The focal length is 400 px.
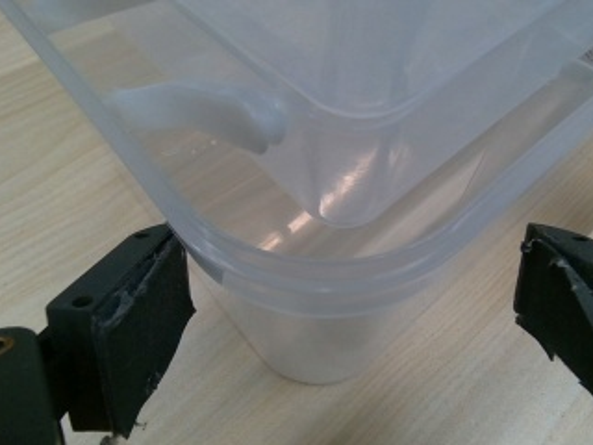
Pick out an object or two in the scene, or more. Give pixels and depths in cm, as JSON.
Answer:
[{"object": "box", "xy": [323, 279], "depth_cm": 7.2}]

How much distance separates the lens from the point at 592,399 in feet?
0.47

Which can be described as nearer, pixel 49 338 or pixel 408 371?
pixel 49 338

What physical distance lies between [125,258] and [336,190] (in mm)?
140

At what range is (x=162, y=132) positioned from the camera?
0.749ft

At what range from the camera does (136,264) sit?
0.08m

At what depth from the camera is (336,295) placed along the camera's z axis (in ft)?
0.24

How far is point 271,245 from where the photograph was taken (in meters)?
0.19

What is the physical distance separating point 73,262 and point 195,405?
3.44 inches

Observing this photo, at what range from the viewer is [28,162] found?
220 millimetres

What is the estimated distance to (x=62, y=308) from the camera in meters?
0.06

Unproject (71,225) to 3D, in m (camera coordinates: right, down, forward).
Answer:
(-0.107, 0.001, 0.197)

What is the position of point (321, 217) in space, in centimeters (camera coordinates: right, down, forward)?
(1.3, -0.2, 19.7)

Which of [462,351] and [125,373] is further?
[462,351]

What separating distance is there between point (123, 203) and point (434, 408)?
16.8 centimetres

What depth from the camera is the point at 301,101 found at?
237mm

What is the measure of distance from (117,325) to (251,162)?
15.7cm
